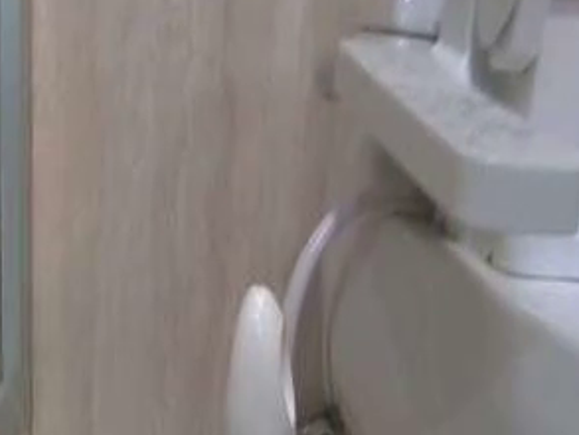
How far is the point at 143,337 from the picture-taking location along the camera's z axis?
72.7 cm

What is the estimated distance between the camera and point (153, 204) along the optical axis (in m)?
0.719

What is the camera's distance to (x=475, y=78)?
51.7 cm

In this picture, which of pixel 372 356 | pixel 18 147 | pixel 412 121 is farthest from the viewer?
pixel 18 147

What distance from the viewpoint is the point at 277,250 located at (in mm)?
763

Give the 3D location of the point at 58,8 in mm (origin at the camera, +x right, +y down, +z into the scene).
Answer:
(-254, -170, 693)

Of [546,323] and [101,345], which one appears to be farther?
[101,345]

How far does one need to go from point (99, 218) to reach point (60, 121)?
0.296ft

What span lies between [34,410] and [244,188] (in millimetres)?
309

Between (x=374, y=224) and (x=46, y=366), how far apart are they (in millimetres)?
392

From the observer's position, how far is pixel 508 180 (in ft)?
1.011

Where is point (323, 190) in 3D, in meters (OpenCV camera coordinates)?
(0.035, -0.022, 0.768)

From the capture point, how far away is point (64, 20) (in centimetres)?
69.5

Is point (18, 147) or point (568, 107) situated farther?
point (18, 147)

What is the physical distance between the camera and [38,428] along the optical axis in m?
0.707

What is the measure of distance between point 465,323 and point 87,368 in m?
0.446

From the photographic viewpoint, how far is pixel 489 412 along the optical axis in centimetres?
42.1

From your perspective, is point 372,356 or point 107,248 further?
point 107,248

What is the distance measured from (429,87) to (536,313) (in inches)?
5.05

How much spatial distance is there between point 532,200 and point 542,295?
119 mm

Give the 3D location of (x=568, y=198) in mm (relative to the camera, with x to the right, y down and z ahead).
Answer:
(128, -6, 313)

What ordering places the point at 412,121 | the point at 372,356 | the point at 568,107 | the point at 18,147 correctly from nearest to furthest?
the point at 412,121 → the point at 568,107 → the point at 372,356 → the point at 18,147

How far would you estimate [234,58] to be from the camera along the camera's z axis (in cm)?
72.8
